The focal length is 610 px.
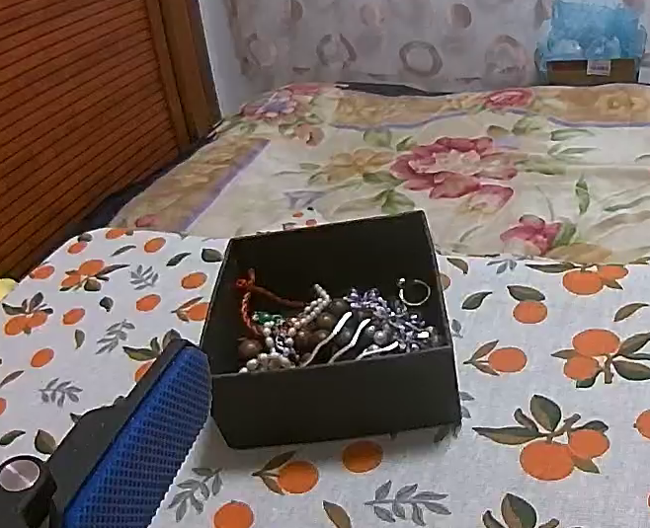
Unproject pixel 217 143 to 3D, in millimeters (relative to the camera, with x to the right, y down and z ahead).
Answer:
(-256, -272, 1393)

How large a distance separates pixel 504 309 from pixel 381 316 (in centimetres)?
8.5

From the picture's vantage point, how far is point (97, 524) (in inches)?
3.14

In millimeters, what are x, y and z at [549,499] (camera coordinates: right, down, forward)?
(97, 112, 253)

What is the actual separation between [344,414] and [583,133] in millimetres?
1089

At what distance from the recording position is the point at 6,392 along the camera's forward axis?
15.54 inches

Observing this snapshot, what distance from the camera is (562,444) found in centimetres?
27.7

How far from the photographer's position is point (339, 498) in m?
0.28

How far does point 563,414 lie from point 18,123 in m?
1.06

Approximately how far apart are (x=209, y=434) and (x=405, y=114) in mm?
1207

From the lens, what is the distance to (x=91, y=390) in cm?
38.4

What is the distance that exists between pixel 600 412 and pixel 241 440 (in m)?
0.19

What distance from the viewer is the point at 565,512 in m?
0.24

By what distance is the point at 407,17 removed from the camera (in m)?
2.06

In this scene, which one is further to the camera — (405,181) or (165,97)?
(165,97)

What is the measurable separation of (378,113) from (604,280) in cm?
116.4

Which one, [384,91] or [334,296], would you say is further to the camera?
[384,91]

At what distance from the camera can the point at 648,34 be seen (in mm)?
1751

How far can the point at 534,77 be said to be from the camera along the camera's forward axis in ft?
6.58

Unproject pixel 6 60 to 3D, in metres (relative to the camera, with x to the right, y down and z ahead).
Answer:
(-0.602, -0.337, 0.963)

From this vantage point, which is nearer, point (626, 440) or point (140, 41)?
point (626, 440)

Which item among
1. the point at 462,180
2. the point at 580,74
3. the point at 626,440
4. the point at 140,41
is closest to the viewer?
the point at 626,440

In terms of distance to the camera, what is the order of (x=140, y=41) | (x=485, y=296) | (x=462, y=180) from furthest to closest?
(x=140, y=41), (x=462, y=180), (x=485, y=296)
